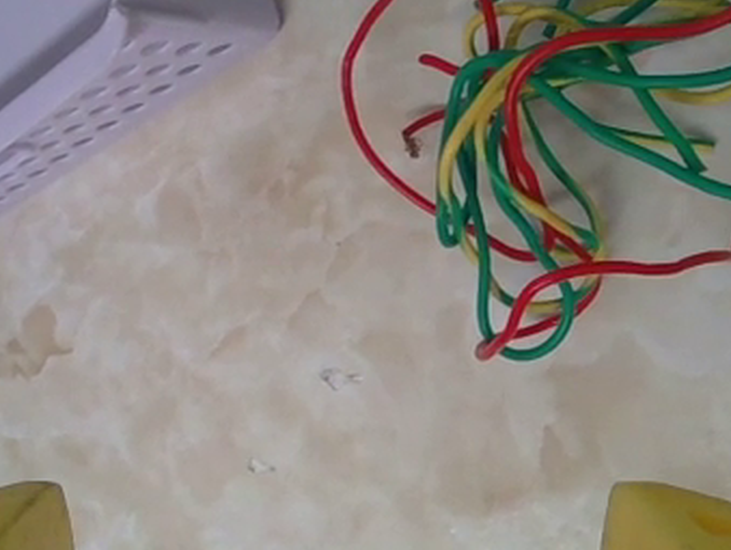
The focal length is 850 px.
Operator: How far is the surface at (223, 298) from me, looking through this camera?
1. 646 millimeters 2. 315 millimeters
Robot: 2.
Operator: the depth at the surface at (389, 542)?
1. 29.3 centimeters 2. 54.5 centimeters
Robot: 1.
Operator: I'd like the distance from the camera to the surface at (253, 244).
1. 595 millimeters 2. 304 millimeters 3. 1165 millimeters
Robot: 2.
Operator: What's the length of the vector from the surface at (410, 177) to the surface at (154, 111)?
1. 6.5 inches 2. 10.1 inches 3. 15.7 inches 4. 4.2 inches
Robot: 4.
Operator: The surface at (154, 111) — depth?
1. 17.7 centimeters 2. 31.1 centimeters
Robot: 2.
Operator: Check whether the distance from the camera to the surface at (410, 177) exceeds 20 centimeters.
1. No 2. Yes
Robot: 2.
